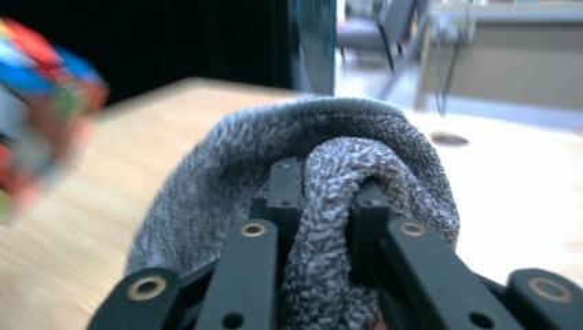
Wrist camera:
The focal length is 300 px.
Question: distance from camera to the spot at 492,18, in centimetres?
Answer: about 123.9 centimetres

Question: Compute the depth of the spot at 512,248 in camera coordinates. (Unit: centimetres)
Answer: about 23.5 centimetres

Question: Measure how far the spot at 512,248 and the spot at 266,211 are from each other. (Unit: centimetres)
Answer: about 24.4 centimetres

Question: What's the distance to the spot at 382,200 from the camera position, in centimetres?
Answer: about 7.6 centimetres

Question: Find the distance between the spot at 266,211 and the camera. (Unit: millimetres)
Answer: about 82 millimetres

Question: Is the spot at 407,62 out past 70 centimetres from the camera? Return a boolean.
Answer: true

